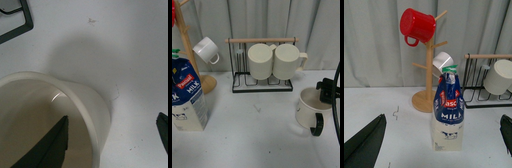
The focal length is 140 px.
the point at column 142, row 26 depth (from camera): 15.8 cm
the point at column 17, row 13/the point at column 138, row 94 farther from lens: The point at column 17, row 13
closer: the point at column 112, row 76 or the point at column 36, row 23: The point at column 112, row 76
